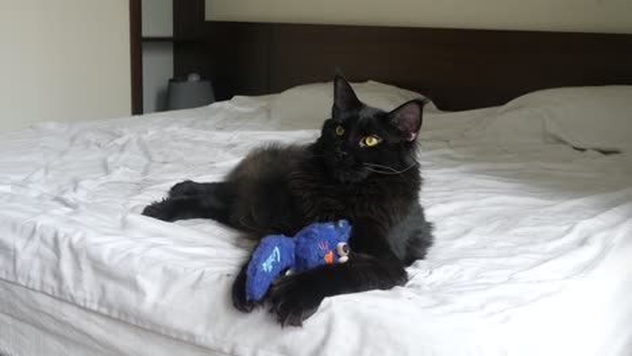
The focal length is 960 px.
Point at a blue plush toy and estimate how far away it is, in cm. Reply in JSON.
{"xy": [296, 254], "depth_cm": 147.3}
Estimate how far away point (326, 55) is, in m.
3.327
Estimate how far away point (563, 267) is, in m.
1.577
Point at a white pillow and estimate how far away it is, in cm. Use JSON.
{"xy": [322, 101], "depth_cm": 293.2}
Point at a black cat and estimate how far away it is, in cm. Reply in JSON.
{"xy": [324, 192], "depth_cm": 159.6}
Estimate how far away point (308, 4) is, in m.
3.427
